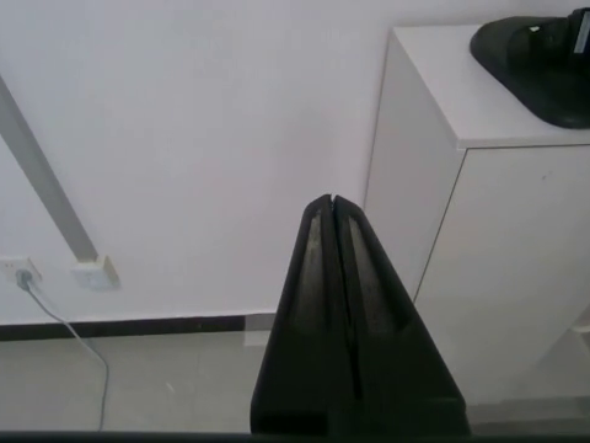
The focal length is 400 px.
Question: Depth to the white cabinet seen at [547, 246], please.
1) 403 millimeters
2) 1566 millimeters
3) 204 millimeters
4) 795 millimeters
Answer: 1

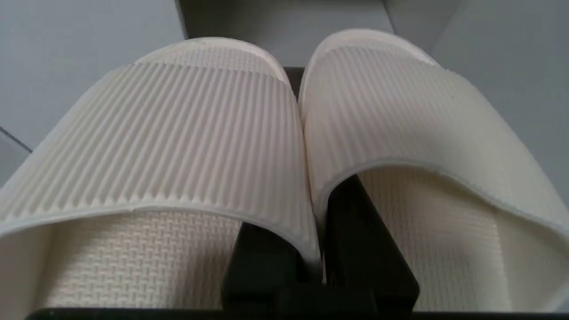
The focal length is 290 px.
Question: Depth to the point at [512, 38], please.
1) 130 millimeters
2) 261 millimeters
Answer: 2

